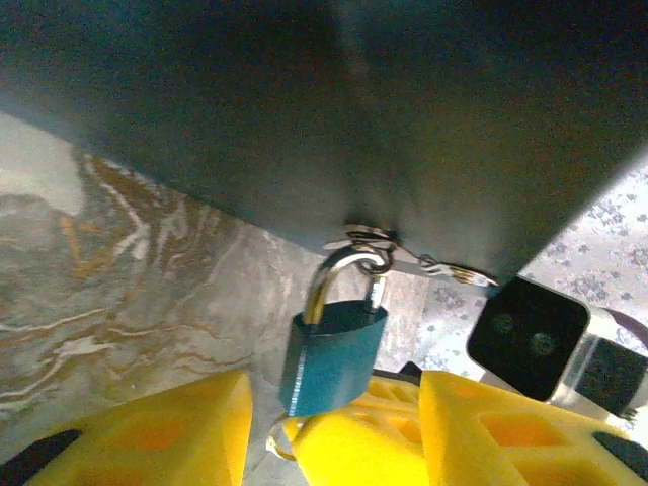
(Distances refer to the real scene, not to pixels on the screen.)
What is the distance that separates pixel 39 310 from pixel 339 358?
0.203 feet

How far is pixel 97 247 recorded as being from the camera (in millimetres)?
75

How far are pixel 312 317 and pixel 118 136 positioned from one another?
54 mm

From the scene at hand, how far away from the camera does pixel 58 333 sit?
71mm

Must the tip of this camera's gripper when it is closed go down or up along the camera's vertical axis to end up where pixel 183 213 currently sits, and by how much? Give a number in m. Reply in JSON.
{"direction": "up", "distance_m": 0.042}

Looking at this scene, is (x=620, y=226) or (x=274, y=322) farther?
(x=620, y=226)

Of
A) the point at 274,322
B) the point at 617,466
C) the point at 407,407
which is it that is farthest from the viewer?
the point at 274,322

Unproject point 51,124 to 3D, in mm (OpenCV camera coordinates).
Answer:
(-43, -18, 61)

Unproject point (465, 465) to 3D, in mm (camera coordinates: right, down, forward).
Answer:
(22, 36, 64)

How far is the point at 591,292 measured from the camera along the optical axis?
1.931 feet

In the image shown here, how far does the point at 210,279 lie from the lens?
10.9 cm

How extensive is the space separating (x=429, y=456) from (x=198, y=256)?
0.072 meters

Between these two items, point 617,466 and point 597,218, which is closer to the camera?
point 617,466

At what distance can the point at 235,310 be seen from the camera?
12.5 centimetres

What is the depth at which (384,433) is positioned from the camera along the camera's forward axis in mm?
103

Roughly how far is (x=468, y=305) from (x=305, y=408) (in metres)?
0.600

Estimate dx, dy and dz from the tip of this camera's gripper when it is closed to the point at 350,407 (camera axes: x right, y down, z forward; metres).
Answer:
(0.005, 0.010, 0.016)

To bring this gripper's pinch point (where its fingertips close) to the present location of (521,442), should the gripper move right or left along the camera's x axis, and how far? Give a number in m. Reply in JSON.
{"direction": "right", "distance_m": 0.034}

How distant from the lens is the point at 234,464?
80mm

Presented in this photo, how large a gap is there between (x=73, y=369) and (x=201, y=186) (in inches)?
1.71

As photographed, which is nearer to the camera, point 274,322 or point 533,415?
point 533,415

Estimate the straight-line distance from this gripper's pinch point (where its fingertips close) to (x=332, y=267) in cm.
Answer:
3.0

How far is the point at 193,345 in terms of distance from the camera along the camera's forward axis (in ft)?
0.355

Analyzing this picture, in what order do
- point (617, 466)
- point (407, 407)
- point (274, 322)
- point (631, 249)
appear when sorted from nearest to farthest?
point (617, 466) < point (407, 407) < point (274, 322) < point (631, 249)

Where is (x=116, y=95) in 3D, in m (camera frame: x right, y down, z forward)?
(-0.027, -0.019, 0.050)

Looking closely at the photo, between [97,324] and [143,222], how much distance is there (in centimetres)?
2.2

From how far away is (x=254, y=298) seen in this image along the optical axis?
0.439ft
